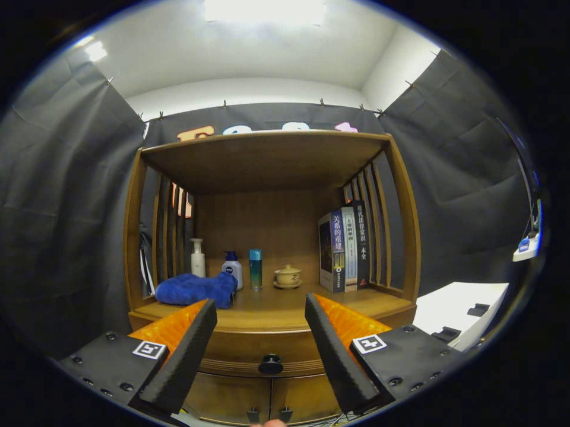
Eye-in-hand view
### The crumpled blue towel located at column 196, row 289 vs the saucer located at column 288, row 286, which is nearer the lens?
The crumpled blue towel.

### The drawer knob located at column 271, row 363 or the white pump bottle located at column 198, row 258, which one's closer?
The drawer knob.

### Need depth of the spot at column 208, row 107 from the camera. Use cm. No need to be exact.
136 cm.

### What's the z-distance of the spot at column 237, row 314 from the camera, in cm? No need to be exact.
33 cm.

